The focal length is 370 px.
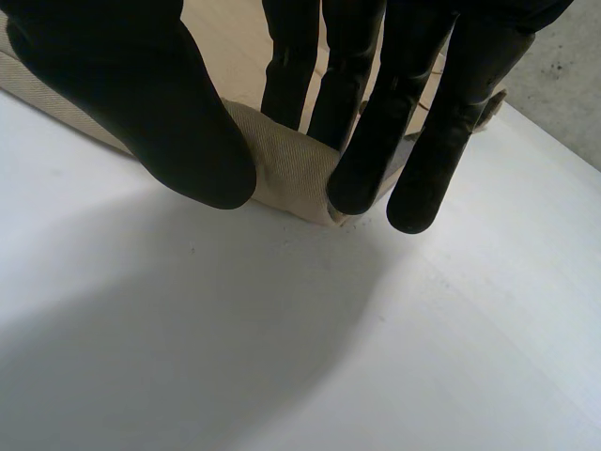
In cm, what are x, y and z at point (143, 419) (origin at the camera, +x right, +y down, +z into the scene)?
(-3.5, 4.5, 8.4)

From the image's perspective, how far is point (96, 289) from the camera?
10.0cm

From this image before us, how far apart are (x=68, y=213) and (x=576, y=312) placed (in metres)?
0.250

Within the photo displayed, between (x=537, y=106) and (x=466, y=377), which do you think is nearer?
(x=466, y=377)

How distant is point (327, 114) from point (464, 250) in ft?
0.362

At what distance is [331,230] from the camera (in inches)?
6.20

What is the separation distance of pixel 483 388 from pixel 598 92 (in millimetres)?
595

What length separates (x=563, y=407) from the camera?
0.487 feet

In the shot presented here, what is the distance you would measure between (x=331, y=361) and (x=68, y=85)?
3.89 inches

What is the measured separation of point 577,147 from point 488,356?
1.870 ft

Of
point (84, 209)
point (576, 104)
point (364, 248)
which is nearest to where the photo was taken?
point (84, 209)

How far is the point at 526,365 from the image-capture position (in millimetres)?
156

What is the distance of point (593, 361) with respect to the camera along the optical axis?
180 millimetres

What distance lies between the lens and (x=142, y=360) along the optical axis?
93 millimetres

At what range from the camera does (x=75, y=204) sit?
4.49 inches

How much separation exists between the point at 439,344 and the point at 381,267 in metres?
0.037

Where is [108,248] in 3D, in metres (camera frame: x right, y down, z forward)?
(-0.056, 0.008, 0.109)

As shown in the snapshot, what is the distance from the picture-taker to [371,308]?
5.45 inches

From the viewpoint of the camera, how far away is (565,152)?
0.533 metres

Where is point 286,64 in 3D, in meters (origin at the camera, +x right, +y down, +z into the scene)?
(-0.004, -0.063, 0.148)

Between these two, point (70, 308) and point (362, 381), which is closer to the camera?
point (70, 308)

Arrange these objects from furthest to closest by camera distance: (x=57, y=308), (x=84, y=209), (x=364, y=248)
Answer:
(x=364, y=248) → (x=84, y=209) → (x=57, y=308)

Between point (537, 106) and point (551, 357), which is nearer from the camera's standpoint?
point (551, 357)
